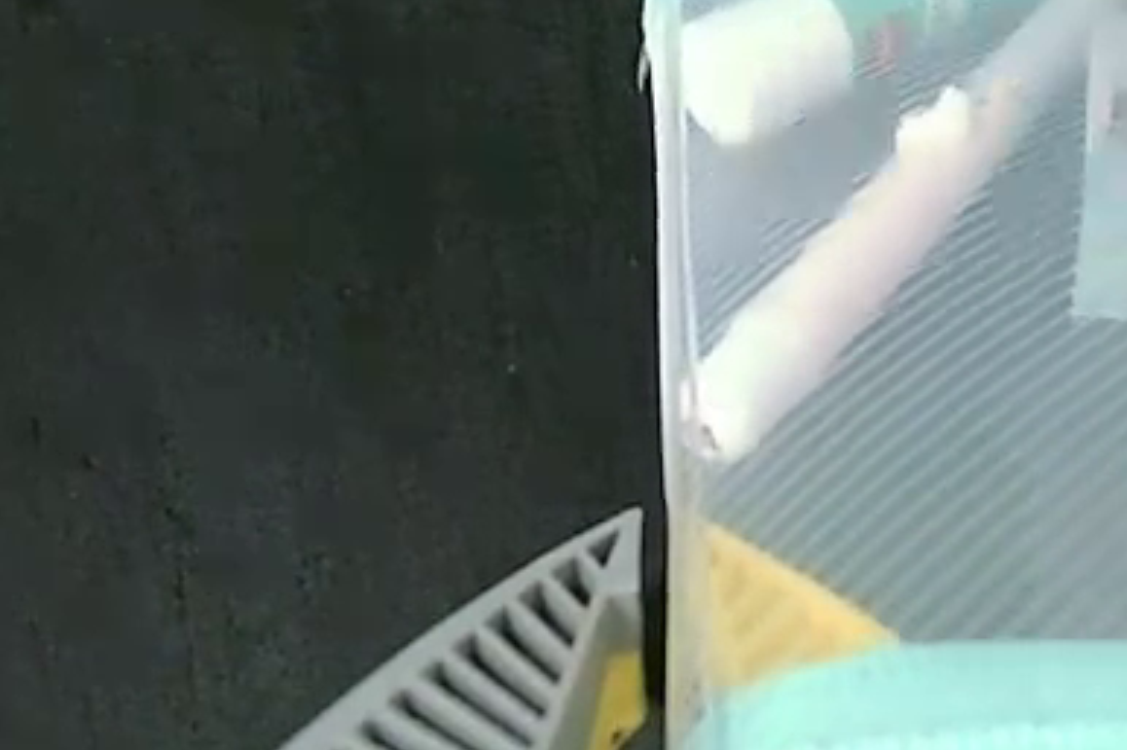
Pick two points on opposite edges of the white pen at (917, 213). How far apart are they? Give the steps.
True size ≈ 1.6 cm
Edge pixels: (872, 175), (944, 236)
Size in pixels = √((944 - 872)² + (236 - 175)²) = 94 px
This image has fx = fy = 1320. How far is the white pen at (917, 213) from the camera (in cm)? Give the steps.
Distance = focal length · true size / size in pixels = 1320 · 1.6 / 94 = 22.5 cm
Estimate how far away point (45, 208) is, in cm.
28.0
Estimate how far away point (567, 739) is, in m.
0.105
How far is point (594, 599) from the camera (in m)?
0.119
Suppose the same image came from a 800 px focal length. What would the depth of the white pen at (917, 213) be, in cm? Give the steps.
Distance = focal length · true size / size in pixels = 800 · 1.6 / 94 = 13.6 cm
